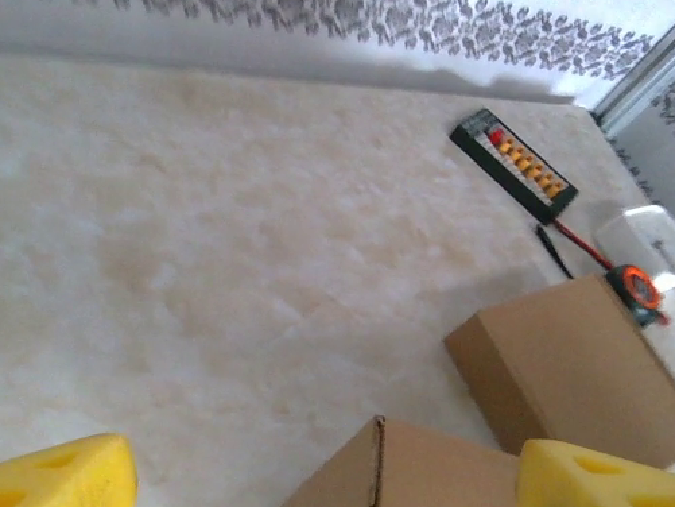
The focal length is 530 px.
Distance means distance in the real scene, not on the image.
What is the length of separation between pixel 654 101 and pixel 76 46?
2.373 feet

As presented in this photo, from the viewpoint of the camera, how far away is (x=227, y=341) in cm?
35.9

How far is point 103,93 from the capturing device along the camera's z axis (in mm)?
441

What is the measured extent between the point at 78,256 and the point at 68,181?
2.60 inches

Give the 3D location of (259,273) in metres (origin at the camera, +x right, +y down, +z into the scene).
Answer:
(-0.059, 0.015, 0.401)

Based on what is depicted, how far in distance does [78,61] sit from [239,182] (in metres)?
0.177

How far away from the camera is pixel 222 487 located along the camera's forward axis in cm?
30.7

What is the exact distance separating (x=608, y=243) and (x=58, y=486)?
23.34 inches

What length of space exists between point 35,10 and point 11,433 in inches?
13.62

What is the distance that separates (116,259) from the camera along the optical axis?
363 millimetres

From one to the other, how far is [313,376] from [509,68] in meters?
0.492

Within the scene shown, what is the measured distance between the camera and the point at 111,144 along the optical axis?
0.416 metres

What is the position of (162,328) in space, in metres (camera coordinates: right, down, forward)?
(-0.117, 0.050, 0.348)

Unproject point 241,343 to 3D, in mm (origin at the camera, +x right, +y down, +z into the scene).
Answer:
(-66, 62, 364)

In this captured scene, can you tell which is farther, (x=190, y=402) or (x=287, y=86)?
(x=287, y=86)

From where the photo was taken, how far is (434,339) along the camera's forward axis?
1.400ft

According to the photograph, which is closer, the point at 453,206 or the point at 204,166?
the point at 204,166

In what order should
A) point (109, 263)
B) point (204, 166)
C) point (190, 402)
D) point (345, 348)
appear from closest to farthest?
point (190, 402), point (109, 263), point (345, 348), point (204, 166)

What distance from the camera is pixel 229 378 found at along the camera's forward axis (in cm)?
34.6

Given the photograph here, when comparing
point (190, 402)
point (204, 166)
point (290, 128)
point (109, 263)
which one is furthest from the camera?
point (290, 128)

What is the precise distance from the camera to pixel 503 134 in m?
0.589

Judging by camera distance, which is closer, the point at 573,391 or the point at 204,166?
the point at 573,391

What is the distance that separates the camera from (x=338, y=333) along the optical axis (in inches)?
15.63
